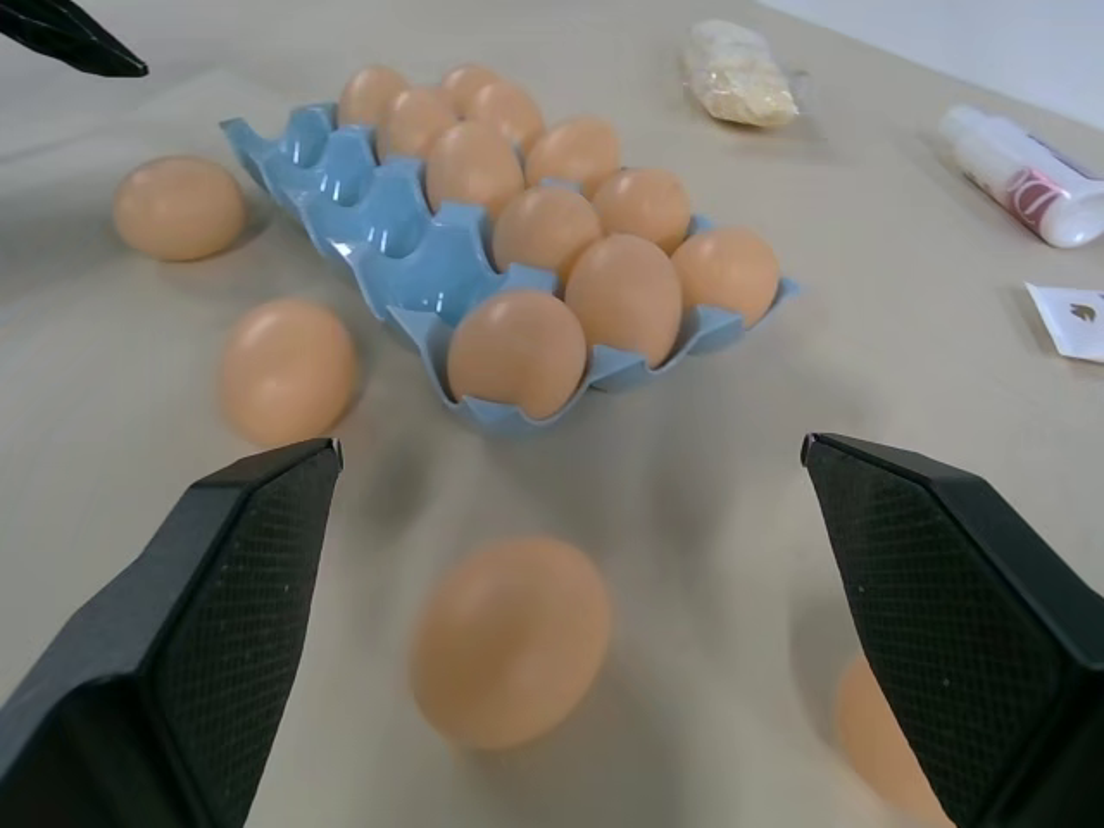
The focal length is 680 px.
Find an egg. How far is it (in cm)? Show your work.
Location: (511, 639)
Edge pixels: (429, 723), (589, 563)
Span in pixels = √((589 − 429)² + (723 − 563)²) = 226 px
True span ≈ 4.6 cm
Distance = focal length × true span / span in pixels = 680 × 4.6 / 226 = 13.8 cm
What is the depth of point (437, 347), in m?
0.204
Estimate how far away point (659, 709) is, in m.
0.152
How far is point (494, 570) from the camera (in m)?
0.139
